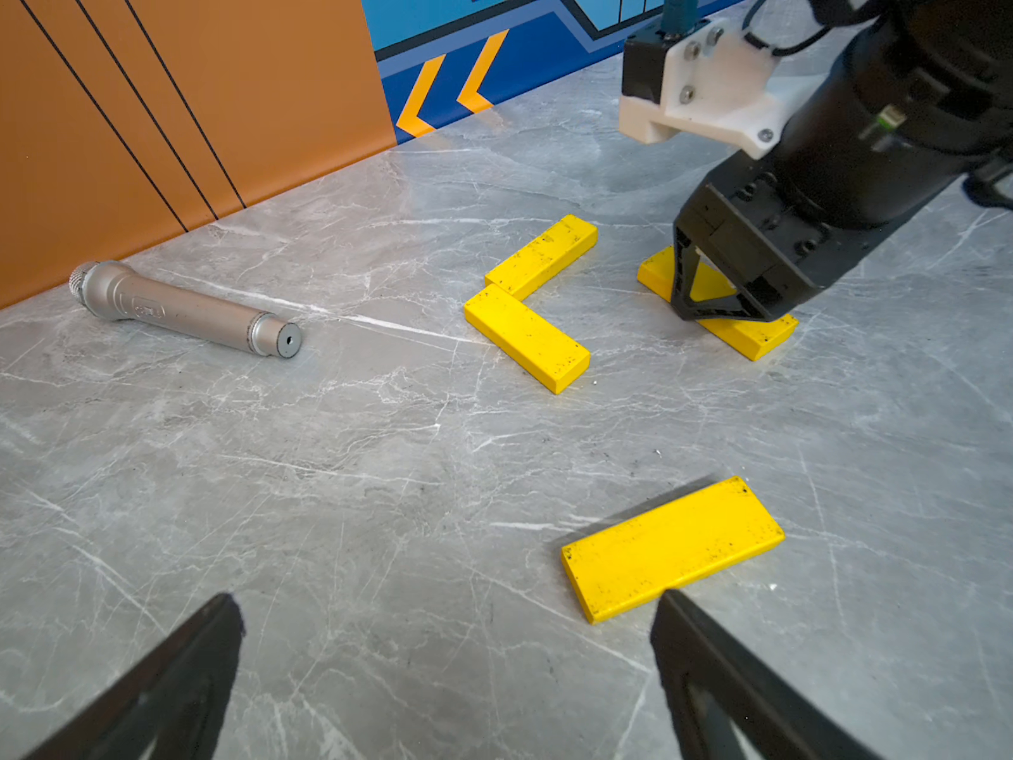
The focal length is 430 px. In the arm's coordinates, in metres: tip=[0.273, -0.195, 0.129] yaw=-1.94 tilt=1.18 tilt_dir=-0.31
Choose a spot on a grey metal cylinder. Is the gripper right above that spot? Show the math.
Grey metal cylinder: pixel (109, 289)
Where the gripper would land: (491, 681)
Gap right in the picture ≈ -0.300 m
Gap up in the picture ≈ 0.258 m
Picture right, in the arm's axes = (cos(yaw), sin(yaw)) = (cos(-1.94), sin(-1.94)) = (-0.361, -0.933)
Picture up, in the arm's axes = (-sin(yaw), cos(yaw)) = (0.933, -0.361)
Move = gap right × picture right + gap up × picture up = -0.300 × (-0.361, -0.933) + 0.258 × (0.933, -0.361) = (0.349, 0.187) m
Target = tip + move = (0.273, -0.195) + (0.349, 0.187) = (0.622, -0.008) m
Length of the move = √(0.349² + 0.187²) = 0.396 m
Lined up (within 0.02 m)? 0.396 ≥ 0.02, so no
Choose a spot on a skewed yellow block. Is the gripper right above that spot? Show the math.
Skewed yellow block: pixel (755, 339)
Where the gripper would land: (491, 681)
Gap right in the picture ≈ 0.163 m
Gap up in the picture ≈ 0.147 m
Picture right, in the arm's axes = (cos(yaw), sin(yaw)) = (cos(-1.94), sin(-1.94)) = (-0.361, -0.933)
Picture up, in the arm's axes = (-sin(yaw), cos(yaw)) = (0.933, -0.361)
Move = gap right × picture right + gap up × picture up = 0.163 × (-0.361, -0.933) + 0.147 × (0.933, -0.361) = (0.078, -0.205) m
Target = tip + move = (0.273, -0.195) + (0.078, -0.205) = (0.351, -0.400) m
Length of the move = √(0.078² + (-0.205)²) = 0.219 m
Lined up (within 0.02 m)? 0.219 ≥ 0.02, so no
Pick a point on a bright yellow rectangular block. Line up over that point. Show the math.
Bright yellow rectangular block: pixel (570, 239)
Where the gripper would land: (491, 681)
Gap right in the picture ≈ 0.078 m
Gap up in the picture ≈ 0.255 m
Picture right, in the arm's axes = (cos(yaw), sin(yaw)) = (cos(-1.94), sin(-1.94)) = (-0.361, -0.933)
Picture up, in the arm's axes = (-sin(yaw), cos(yaw)) = (0.933, -0.361)
Move = gap right × picture right + gap up × picture up = 0.078 × (-0.361, -0.933) + 0.255 × (0.933, -0.361) = (0.210, -0.165) m
Target = tip + move = (0.273, -0.195) + (0.210, -0.165) = (0.483, -0.360) m
Length of the move = √(0.210² + (-0.165)²) = 0.267 m
Lined up before moving (within 0.02 m)? 0.267 ≥ 0.02, so no
